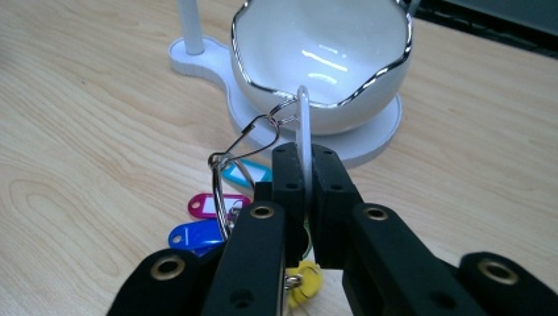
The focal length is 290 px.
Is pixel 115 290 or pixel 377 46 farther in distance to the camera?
pixel 377 46

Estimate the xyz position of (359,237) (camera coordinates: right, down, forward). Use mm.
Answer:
(19, 19, 66)

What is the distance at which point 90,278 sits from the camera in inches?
7.21

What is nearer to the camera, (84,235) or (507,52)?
(84,235)

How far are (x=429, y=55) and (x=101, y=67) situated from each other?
38.6cm

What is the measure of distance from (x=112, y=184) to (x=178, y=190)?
53 millimetres

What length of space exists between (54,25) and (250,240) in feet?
1.480

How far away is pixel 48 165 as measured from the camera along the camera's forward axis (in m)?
0.235

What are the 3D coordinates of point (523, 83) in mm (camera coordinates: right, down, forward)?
(281, -85, 326)

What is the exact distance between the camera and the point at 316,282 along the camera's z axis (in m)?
0.180

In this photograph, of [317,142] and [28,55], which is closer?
[317,142]

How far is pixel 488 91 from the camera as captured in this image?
0.315m

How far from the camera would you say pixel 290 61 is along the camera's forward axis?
26.3 cm

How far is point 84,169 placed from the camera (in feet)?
0.767

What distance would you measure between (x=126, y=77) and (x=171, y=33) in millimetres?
93

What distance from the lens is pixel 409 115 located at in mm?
286

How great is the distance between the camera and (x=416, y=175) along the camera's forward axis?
0.791 ft
